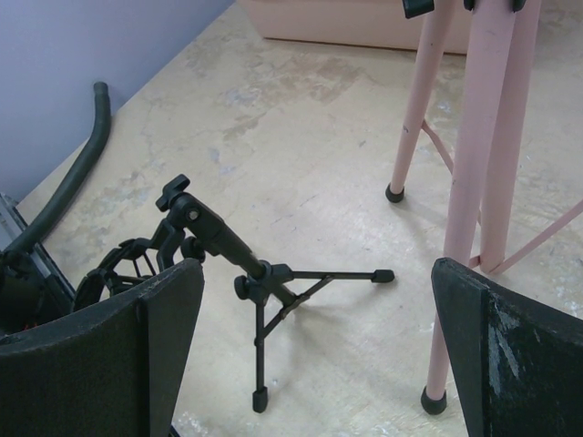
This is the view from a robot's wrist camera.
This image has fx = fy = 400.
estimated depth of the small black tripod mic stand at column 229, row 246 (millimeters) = 290
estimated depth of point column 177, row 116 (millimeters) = 666
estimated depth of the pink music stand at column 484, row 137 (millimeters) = 148
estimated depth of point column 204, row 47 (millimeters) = 752
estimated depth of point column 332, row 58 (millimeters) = 595
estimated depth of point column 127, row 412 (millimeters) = 95
